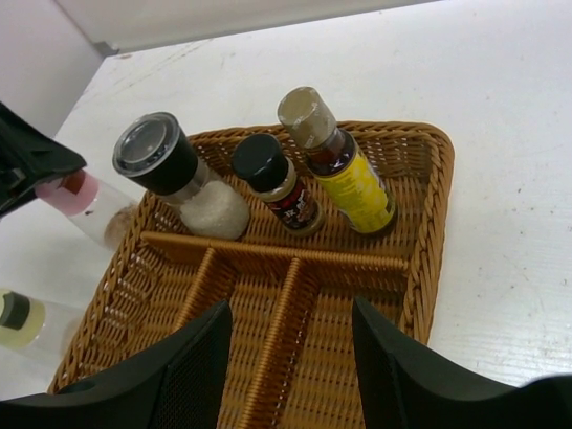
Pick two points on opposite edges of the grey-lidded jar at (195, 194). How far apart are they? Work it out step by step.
True size ≈ 13.7 cm
Edges: (128, 127), (238, 237)
Size in pixels = √((238 − 128)² + (237 − 127)²) = 156 px
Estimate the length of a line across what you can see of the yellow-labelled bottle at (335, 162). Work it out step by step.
True size ≈ 3.5 cm
Edges: (315, 176), (359, 147)
Size in pixels = √((359 − 315)² + (176 − 147)²) = 53 px
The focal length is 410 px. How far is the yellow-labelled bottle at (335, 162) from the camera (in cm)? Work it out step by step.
Depth = focal length × true size / size in pixels = 410 × 3.5 / 53 = 27.1 cm
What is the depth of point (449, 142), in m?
0.313
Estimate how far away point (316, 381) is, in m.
0.322
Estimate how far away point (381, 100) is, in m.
0.442
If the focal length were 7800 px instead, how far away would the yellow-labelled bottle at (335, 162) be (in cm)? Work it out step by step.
Depth = focal length × true size / size in pixels = 7800 × 3.5 / 53 = 515.1 cm
